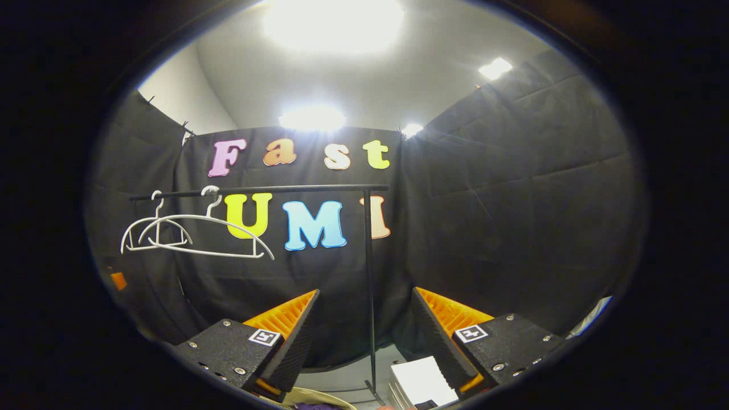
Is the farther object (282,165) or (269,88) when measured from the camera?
(269,88)

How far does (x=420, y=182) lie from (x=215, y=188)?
1.066 m

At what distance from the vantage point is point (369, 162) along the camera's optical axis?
4.095 feet

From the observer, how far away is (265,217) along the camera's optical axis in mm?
909

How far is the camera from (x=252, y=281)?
761 millimetres

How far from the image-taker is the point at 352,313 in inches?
36.29

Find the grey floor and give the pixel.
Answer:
[347,379]

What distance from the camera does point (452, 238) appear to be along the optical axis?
0.798m

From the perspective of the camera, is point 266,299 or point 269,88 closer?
point 266,299

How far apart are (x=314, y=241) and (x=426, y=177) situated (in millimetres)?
775

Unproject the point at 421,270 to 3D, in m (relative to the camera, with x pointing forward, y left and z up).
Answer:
(0.996, -0.326, -0.415)

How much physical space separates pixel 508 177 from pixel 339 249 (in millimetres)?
909

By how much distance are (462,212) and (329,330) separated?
1.033m

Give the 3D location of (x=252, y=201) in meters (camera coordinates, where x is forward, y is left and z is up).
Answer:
(0.916, 0.667, 0.053)

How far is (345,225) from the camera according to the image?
103.8 centimetres

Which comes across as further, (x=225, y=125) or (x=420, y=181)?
(x=225, y=125)

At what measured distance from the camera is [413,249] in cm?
108.3

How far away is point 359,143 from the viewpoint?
1277mm

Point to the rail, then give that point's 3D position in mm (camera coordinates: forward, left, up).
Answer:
(259, 189), at (371, 249, 53)

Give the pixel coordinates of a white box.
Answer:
(419,381)
